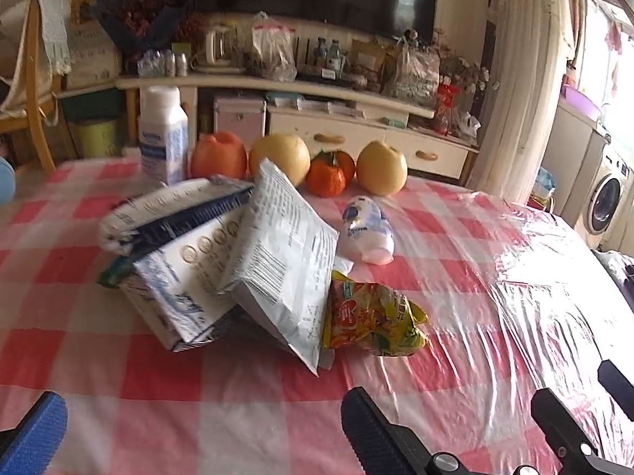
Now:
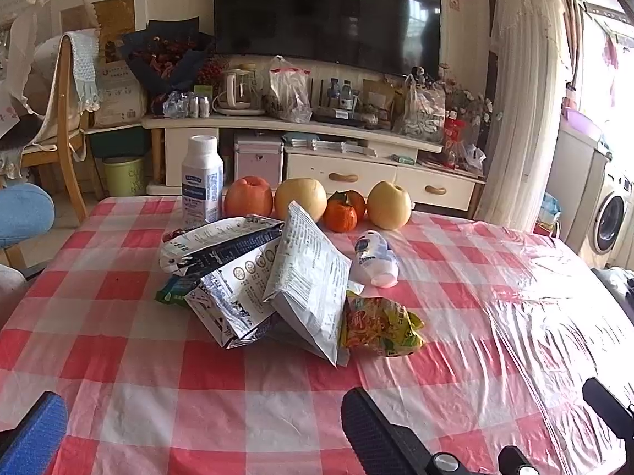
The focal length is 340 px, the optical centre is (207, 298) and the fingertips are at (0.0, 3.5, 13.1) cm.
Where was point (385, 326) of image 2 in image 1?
[381, 321]
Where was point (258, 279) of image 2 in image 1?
[216, 261]
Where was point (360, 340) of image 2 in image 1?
[348, 338]
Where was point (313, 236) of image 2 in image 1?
[290, 203]
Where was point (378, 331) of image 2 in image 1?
[371, 327]
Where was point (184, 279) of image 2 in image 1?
[127, 259]
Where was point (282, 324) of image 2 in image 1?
[249, 315]
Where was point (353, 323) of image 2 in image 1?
[340, 316]
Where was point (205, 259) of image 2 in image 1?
[155, 234]
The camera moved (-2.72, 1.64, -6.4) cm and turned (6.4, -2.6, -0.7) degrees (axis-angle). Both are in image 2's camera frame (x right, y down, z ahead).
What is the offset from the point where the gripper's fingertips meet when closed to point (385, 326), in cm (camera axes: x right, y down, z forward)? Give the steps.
Match in image 1: (381, 321)
Lens distortion: noticeable, but triangulation still works here
Corrected for the turn = (381, 321) rotated by (-6.4, 2.6, 0.7) degrees = (403, 363)
Shift in y = 363 - 326 = 37 px
Pixels from centre = 363 - 298 = 65 px
Depth = (focal length * move down - pixels from centre * move ahead) / shift = (340 * 1.64 - 65 * (-6.4)) / 37 = (557.6 - (-416)) / 37 = 973.6 / 37 = 26.3 cm
Right of the camera ~ 15.3 cm
Down from the camera ~ 2.4 cm
From the fingertips = (right, down, depth) - fingertips = (15.3, 2.4, 26.3) - (0.0, 3.5, 13.1) = (15.3, -1.1, 13.2) cm
Between the fingers? no
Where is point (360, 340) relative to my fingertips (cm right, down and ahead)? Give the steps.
Match in image 1: (348, 338)
Lens distortion: small
Corrected for the turn = (348, 338) rotated by (-6.4, 2.6, 0.7) degrees = (369, 380)
Shift in y = 380 - 340 = 40 px
Pixels from centre = 380 - 298 = 82 px
Depth = (focal length * move down - pixels from centre * move ahead) / shift = (340 * 1.64 - 82 * (-6.4)) / 40 = (557.6 - (-524.8)) / 40 = 1082.4 / 40 = 27.1 cm
Right of the camera ~ 13.1 cm
Down from the camera ~ 3.5 cm
From the fingertips = (right, down, depth) - fingertips = (13.1, 3.5, 27.1) - (0.0, 3.5, 13.1) = (13.1, 0.0, 14.0) cm
Between the fingers? no
